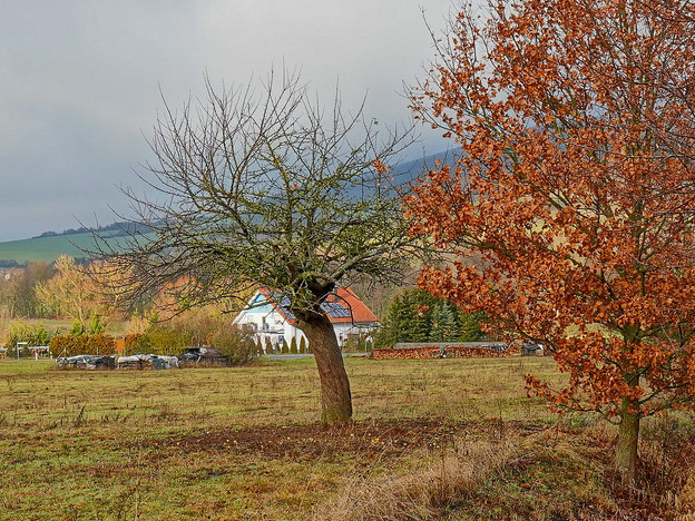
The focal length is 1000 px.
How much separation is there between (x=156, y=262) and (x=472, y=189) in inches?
341

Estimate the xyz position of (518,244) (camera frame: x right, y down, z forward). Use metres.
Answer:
(2.41, -0.21, 13.78)

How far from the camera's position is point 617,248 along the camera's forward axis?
12.6 m

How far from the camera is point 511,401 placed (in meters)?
27.5

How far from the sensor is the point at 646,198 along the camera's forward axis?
12.7 m

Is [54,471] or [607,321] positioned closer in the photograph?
[607,321]

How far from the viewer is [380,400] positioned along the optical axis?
29925 mm

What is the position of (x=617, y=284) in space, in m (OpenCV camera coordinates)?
(3.76, 0.34, 13.55)

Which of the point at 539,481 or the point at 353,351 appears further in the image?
the point at 353,351

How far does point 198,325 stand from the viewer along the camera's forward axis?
208 feet

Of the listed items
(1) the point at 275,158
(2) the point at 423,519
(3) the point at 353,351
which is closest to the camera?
(2) the point at 423,519

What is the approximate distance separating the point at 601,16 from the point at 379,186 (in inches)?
308

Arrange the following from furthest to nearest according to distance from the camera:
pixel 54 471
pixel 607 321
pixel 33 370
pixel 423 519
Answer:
1. pixel 33 370
2. pixel 54 471
3. pixel 607 321
4. pixel 423 519

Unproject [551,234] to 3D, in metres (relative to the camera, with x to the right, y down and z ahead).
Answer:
(2.90, -0.35, 13.89)

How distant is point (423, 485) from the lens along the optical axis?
12.0 m

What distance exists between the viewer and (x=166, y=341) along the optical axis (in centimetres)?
6257

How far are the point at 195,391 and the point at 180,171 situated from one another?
55.6 ft

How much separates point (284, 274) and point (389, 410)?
7.18 metres

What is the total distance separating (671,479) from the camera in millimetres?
14491

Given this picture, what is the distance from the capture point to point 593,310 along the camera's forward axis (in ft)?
43.0

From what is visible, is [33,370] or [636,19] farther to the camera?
[33,370]

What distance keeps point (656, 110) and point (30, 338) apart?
71527 mm

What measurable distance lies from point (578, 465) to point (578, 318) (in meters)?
2.70
